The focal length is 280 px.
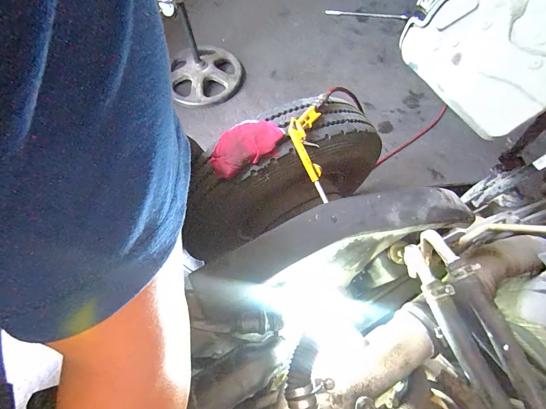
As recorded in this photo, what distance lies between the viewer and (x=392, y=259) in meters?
0.504

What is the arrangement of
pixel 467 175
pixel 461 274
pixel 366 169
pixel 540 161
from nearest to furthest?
pixel 461 274 → pixel 540 161 → pixel 366 169 → pixel 467 175

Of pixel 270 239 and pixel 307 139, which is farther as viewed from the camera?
pixel 307 139

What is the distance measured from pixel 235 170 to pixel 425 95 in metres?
1.476

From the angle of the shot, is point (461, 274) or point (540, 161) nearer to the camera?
point (461, 274)

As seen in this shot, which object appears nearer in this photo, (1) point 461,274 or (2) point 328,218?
(1) point 461,274

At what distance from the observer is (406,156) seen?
146.6 cm

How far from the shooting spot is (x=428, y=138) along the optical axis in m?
1.488

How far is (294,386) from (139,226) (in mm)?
282

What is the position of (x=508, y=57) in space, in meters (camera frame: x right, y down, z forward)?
(0.477, -0.298, 0.544)

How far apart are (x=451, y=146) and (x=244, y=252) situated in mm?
1454

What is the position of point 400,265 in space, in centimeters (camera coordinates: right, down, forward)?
(23.2, 11.0, 50.5)

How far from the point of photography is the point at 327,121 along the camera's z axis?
0.702 metres

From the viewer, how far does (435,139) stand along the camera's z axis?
1.474 metres

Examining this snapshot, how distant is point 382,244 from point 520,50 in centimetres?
49.0

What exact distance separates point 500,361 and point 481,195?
539 millimetres

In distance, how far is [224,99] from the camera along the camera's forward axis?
1.576m

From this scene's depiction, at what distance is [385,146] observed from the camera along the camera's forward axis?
4.802 ft

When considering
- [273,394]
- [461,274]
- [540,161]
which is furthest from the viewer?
[540,161]

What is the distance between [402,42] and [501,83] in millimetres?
241

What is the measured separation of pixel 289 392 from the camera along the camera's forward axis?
0.318 metres

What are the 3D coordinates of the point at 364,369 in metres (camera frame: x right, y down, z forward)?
(0.113, 0.203, 0.349)

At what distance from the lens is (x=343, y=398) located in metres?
0.342
